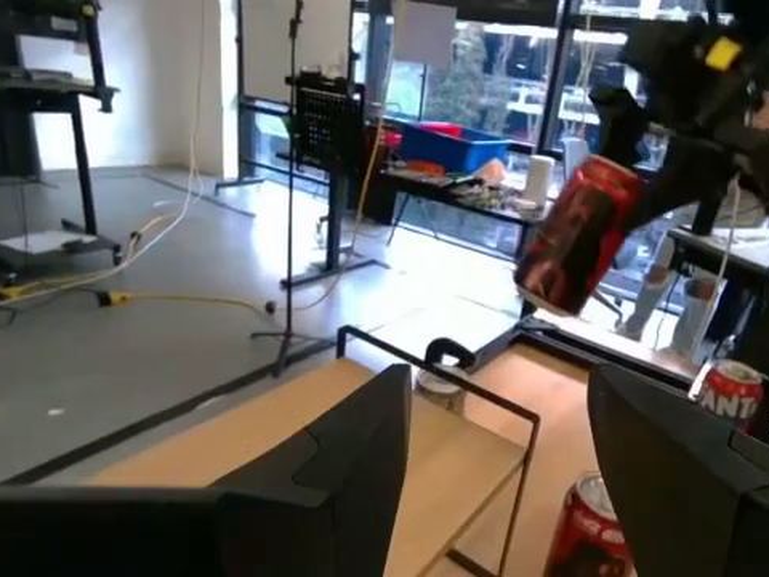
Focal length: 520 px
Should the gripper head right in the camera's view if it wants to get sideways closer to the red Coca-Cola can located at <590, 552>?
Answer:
Yes.
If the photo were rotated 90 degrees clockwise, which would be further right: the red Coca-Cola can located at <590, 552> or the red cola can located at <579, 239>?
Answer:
The red cola can.
